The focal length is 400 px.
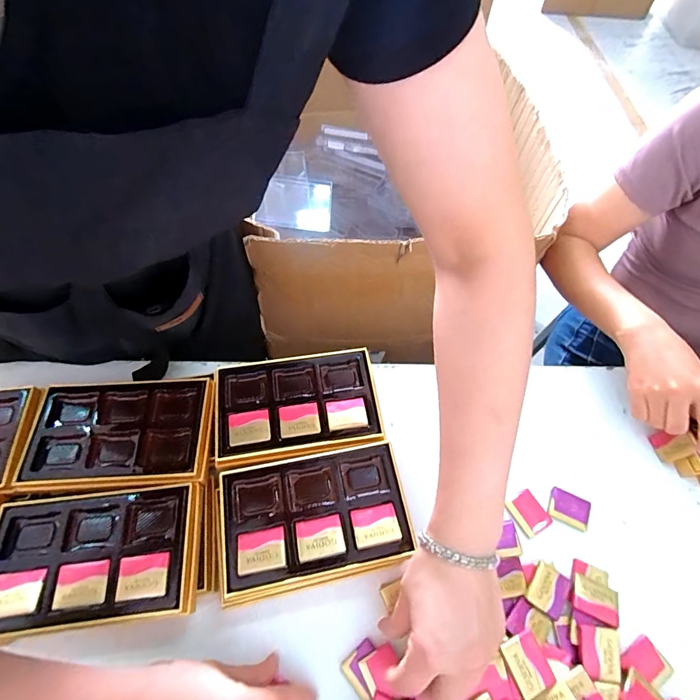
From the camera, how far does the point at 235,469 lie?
374 mm

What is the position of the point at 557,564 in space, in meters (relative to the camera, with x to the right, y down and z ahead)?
(0.205, 0.212, 0.393)

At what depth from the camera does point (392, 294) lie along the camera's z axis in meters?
0.559

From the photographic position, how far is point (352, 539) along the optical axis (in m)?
0.344

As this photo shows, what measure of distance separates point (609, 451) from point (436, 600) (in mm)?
316

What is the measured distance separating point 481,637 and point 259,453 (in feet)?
0.751

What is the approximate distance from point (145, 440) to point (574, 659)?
43.9 cm

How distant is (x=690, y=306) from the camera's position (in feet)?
1.985

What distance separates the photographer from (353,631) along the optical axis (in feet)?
1.188

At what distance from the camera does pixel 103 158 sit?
0.161 meters

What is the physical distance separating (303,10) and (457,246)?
0.157 metres

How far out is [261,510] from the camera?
1.176ft

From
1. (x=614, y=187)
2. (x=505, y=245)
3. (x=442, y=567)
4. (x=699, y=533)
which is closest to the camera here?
(x=505, y=245)

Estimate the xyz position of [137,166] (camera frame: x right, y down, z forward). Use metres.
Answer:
(-0.093, -0.081, 0.175)

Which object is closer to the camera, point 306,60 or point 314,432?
point 306,60

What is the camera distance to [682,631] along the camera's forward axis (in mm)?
366

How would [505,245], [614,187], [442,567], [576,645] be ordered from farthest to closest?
1. [614,187]
2. [576,645]
3. [442,567]
4. [505,245]

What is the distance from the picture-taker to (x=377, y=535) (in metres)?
0.343

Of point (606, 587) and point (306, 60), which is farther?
point (606, 587)

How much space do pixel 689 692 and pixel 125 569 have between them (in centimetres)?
49.4

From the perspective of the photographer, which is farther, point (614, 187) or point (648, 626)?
point (614, 187)

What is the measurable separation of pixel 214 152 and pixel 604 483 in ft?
1.608

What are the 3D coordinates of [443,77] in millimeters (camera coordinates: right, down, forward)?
(43, -126, 184)
